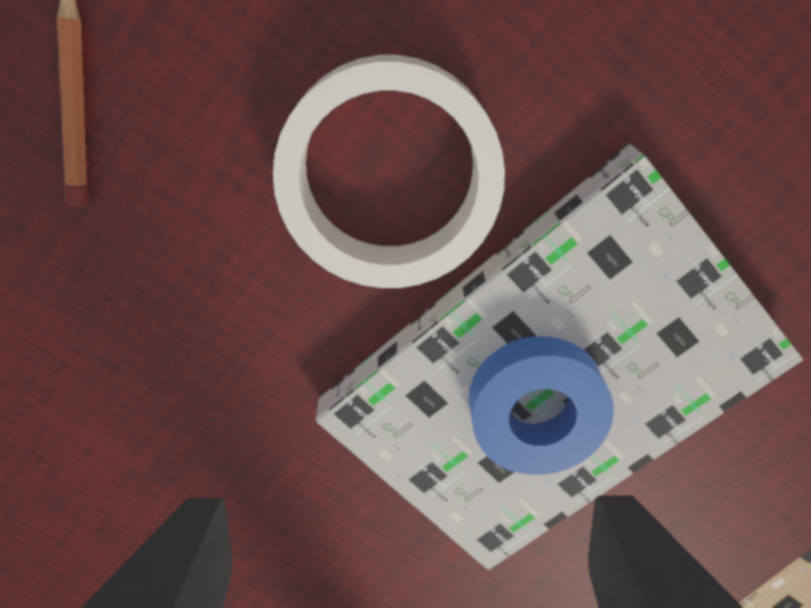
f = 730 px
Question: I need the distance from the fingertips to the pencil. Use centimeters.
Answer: 26.3cm.

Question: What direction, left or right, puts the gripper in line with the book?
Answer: Right for the book.

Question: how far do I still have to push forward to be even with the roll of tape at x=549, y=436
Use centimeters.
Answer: The roll of tape at x=549, y=436 is 20.1cm ahead.

